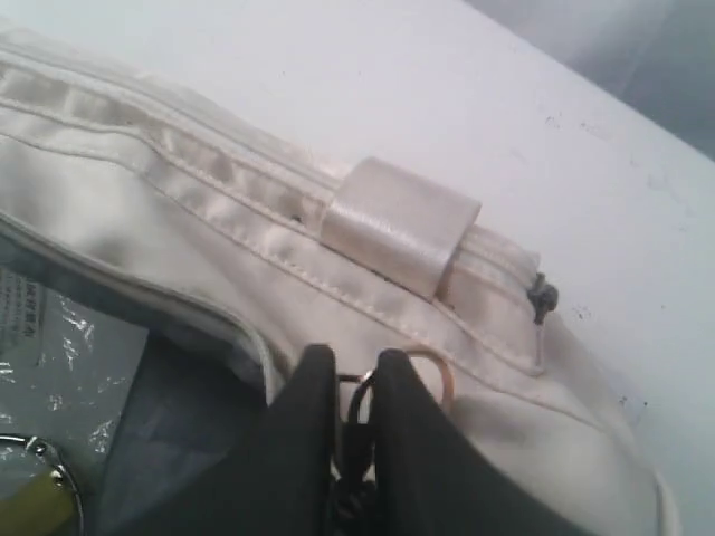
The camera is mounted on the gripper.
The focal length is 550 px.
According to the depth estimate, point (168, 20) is forty centimetres from the camera.
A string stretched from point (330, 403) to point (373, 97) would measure thirty centimetres.
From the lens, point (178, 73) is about thirty-eight centimetres away.
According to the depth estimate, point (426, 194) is sixteen centimetres from the camera.
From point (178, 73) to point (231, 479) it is thirty-six centimetres.
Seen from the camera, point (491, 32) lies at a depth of thirty-nine centimetres.
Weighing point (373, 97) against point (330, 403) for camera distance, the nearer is point (330, 403).
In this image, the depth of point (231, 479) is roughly seven centimetres.
